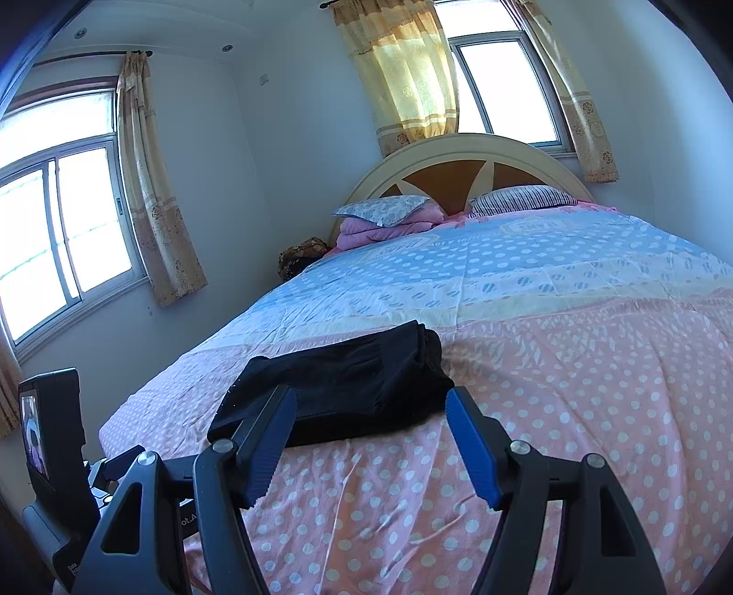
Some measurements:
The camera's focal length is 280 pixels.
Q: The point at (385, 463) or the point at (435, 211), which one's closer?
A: The point at (385, 463).
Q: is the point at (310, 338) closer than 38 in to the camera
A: Yes.
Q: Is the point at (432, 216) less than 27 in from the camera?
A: No.
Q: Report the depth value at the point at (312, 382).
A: Roughly 13.4 in.
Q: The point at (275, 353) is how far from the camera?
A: Roughly 20.9 in.
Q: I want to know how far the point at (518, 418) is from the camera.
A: Roughly 8.3 in.
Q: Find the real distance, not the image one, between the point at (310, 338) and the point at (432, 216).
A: Roughly 43.9 in.
